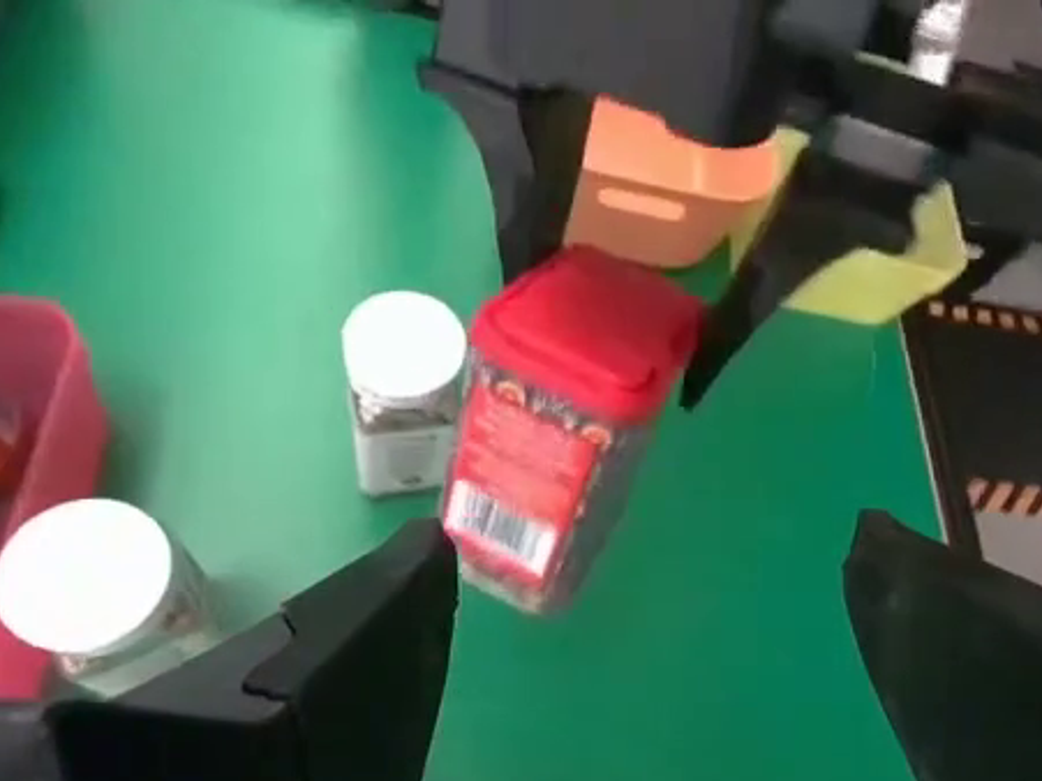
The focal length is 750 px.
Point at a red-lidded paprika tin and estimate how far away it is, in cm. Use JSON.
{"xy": [585, 331], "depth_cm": 17.7}
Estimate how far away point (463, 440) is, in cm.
19.2
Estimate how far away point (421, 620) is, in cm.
8.6
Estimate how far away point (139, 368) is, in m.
0.361
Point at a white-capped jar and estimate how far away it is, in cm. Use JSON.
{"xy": [98, 590], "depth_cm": 21.7}
